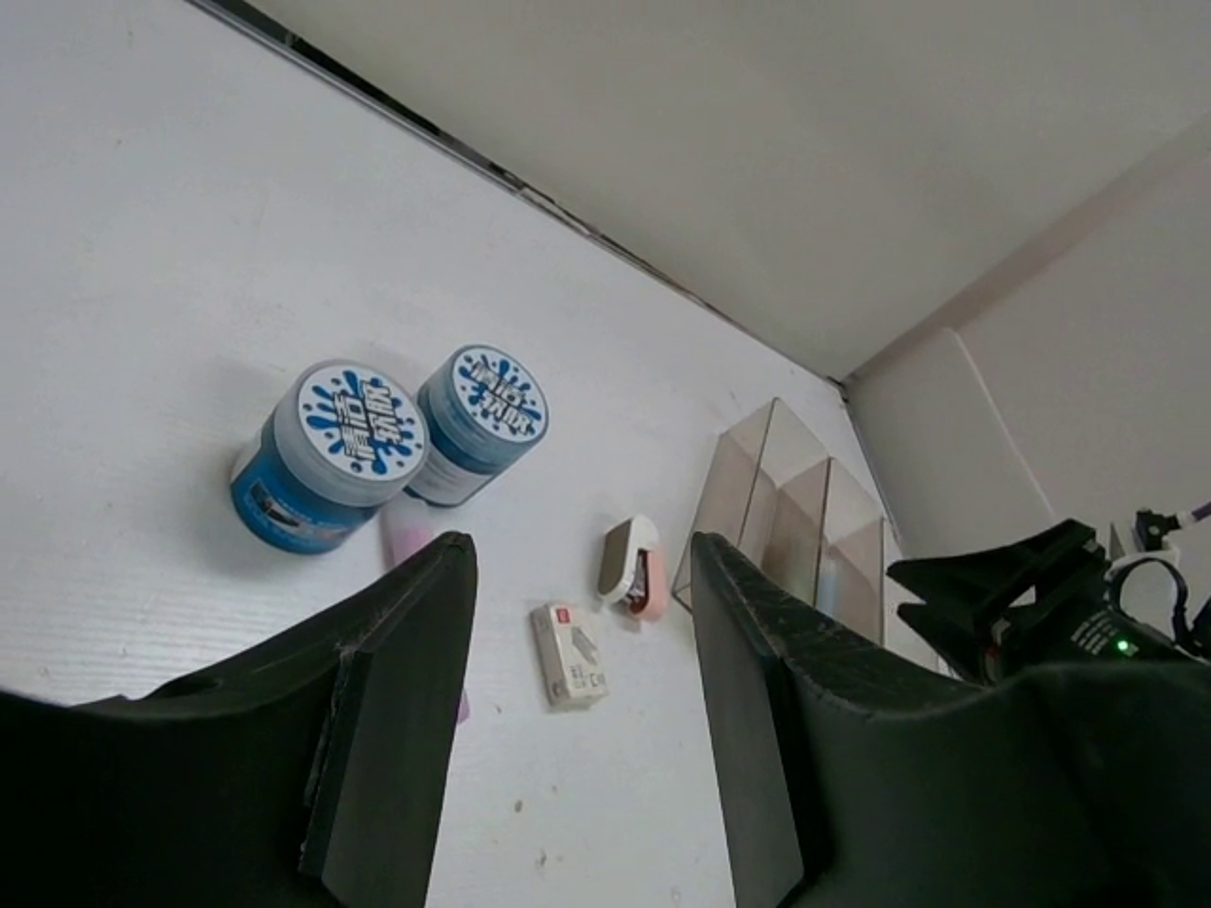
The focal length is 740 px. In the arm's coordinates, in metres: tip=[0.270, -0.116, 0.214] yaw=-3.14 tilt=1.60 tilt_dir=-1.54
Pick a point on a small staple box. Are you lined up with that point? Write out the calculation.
Small staple box: pixel (570, 653)
Where the gripper would land, going straight down: (223, 793)
Gap right in the image: about 0.148 m
Gap up in the image: about 0.101 m
Image right, in the arm's axes = (cos(yaw), sin(yaw)) = (cos(-3.14), sin(-3.14)) = (-1.000, -0.002)
Image up, in the arm's axes = (-sin(yaw), cos(yaw)) = (0.002, -1.000)
Move = gap right * image right + gap up * image up = 0.148 * (-1.000, -0.002) + 0.101 * (0.002, -1.000) = (-0.148, -0.101) m
New position = tip + move = (0.270, -0.116) + (-0.148, -0.101) = (0.122, -0.217) m
Length of the move = sqrt((-0.148)^2 + (-0.101)^2) = 0.179 m
Lined up (within 0.02 m)? 0.179 >= 0.02, so no
